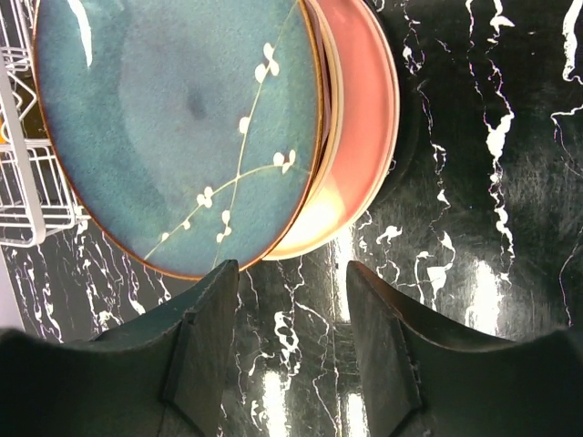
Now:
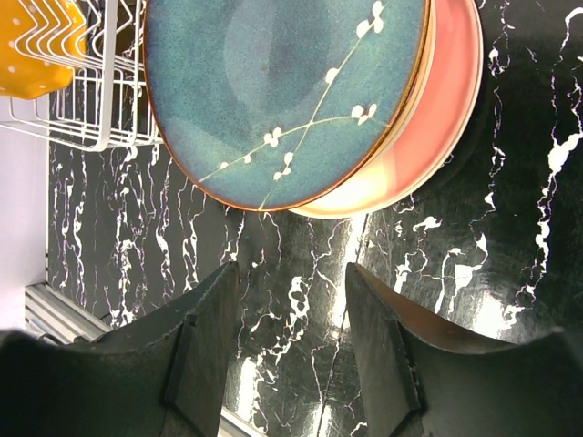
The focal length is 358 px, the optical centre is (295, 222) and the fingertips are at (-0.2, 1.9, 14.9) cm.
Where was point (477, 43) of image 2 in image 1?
[384, 52]
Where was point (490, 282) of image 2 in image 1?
[465, 278]
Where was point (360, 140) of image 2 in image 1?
[289, 190]
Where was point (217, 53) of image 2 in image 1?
[126, 122]
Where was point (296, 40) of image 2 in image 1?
[199, 95]
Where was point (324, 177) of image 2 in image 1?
[264, 233]
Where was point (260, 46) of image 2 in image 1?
[167, 108]
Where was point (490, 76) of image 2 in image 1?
[409, 74]
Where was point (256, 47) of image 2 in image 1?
[163, 109]
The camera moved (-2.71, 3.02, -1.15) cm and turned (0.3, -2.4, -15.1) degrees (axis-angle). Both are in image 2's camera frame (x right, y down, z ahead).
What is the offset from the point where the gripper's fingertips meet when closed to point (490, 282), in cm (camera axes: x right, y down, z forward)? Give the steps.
Same point in image 1: (465, 278)
Lens distortion: small
Corrected for the turn = (465, 278) rotated by (-0.3, 2.4, 15.1) degrees = (462, 326)
Disparity in y = 326 - 282 = 44 px
Pixels from centre = 326 - 222 = 104 px
Depth = (focal length * move down - pixels from centre * move ahead) / disparity = (358 * 3.02 - 104 * (-1.15)) / 44 = (1081.16 - (-119.6)) / 44 = 1200.76 / 44 = 27.3 cm
Right of the camera: about 15.1 cm
Down from the camera: about 4.7 cm
From the fingertips = (right, down, depth) - fingertips = (15.1, 4.7, 27.3) - (-0.2, 1.9, 14.9) = (15.3, 2.8, 12.4) cm
If I closed now, would that point be between the fingertips? no
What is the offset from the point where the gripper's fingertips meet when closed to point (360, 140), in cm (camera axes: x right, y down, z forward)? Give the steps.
Same point in image 1: (289, 190)
Lens distortion: small
Corrected for the turn = (289, 190) rotated by (-0.3, 2.4, 15.1) degrees = (312, 193)
Disparity in y = 193 - 140 = 53 px
Pixels from centre = 193 - 222 = -29 px
Depth = (focal length * move down - pixels from centre * move ahead) / disparity = (358 * 3.02 - (-29) * (-1.15)) / 53 = (1081.16 - 33.35) / 53 = 1047.81 / 53 = 19.8 cm
Right of the camera = (x - centre x) * depth / focal length = (360 - 295) * 19.8 / 358 = 3.6 cm
Down from the camera = (y - centre y) * depth / focal length = (140 - 222) * 19.8 / 358 = -4.5 cm
From the fingertips = (right, down, depth) - fingertips = (3.6, -4.5, 19.8) - (-0.2, 1.9, 14.9) = (3.8, -6.4, 4.9) cm
If I closed now, would that point be between the fingertips? no
